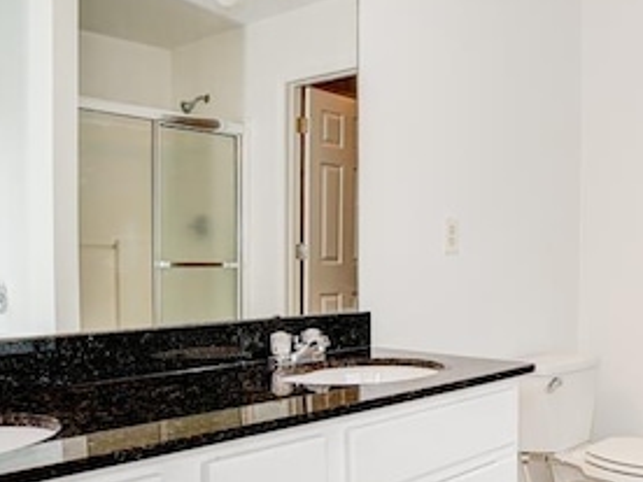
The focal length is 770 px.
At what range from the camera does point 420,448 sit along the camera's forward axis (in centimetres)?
157

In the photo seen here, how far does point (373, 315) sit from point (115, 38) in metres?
1.01

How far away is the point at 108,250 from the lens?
1793mm

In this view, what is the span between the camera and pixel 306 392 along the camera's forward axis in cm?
157

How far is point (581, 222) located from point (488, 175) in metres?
0.67

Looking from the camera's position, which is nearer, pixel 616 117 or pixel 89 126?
pixel 89 126

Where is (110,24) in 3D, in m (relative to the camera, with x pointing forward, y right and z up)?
(1.85, -0.45, 0.47)

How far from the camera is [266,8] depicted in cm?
214

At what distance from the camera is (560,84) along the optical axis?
301cm

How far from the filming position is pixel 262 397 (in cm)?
151

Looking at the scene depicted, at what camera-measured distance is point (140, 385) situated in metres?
1.66

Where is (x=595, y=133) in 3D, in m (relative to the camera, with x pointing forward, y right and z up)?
(3.08, 1.12, 0.43)

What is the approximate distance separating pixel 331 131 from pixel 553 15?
1272mm

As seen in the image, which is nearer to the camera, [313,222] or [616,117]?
[313,222]

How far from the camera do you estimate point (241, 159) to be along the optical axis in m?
2.09

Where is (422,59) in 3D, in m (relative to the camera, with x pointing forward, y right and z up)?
(2.46, 0.33, 0.56)

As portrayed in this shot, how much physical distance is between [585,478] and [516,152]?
1195 mm

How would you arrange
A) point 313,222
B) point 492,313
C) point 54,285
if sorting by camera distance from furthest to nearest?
point 492,313 > point 313,222 > point 54,285

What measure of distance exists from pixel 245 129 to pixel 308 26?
351mm

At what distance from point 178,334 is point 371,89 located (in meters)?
0.93

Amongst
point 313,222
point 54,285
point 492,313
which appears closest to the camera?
point 54,285

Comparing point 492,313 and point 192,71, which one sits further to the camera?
point 492,313

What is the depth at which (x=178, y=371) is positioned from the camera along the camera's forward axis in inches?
73.4
